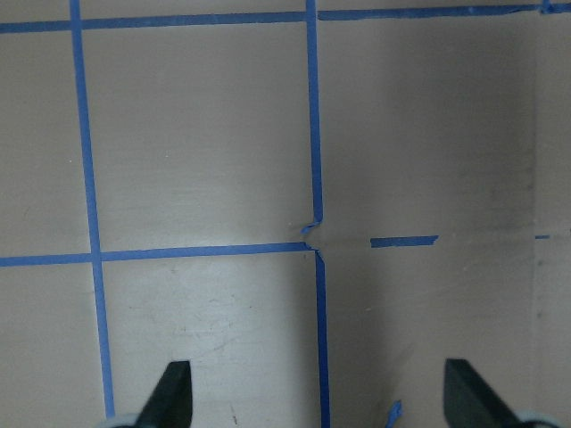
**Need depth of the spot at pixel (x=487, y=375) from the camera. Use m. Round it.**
approximately 0.47 metres

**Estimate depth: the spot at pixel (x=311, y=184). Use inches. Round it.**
approximately 18 inches

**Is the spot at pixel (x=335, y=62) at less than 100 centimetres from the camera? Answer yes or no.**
yes

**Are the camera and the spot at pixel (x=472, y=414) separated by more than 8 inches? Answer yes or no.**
no

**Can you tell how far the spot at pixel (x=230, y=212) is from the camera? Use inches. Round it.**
approximately 18 inches

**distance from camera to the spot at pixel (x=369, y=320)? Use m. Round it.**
approximately 0.46 metres

